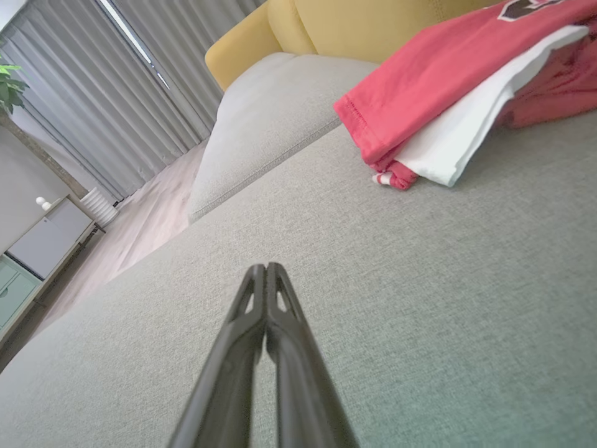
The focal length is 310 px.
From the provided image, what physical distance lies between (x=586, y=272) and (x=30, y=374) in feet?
1.87

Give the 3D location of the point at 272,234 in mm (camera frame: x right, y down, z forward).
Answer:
(-24, 10, 286)

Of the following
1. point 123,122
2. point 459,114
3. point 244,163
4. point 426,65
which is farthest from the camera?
point 123,122

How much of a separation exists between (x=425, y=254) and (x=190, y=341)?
0.604 ft

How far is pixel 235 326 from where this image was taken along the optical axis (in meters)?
0.07

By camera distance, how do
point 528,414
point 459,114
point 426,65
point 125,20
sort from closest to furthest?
point 528,414
point 459,114
point 426,65
point 125,20

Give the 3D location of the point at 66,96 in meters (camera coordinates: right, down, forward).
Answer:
(-2.466, -1.378, 3.078)

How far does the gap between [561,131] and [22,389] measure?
60.7 centimetres

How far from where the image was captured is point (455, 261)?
0.18 metres

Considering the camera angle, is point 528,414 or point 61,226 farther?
point 61,226

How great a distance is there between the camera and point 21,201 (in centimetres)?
244.5

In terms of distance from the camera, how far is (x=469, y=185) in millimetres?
216

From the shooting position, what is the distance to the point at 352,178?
0.29 metres

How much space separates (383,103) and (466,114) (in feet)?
0.27

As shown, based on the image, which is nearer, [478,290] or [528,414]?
[528,414]

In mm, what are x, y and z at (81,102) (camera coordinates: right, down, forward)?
(-2334, -1325, 3138)

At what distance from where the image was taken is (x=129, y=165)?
351.7 cm

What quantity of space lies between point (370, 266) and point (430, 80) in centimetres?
15.8

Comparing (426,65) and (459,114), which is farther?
(426,65)

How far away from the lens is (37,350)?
0.42 metres

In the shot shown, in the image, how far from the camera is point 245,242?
302mm

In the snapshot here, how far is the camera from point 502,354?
139 mm

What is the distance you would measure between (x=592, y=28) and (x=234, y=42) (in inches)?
104.14
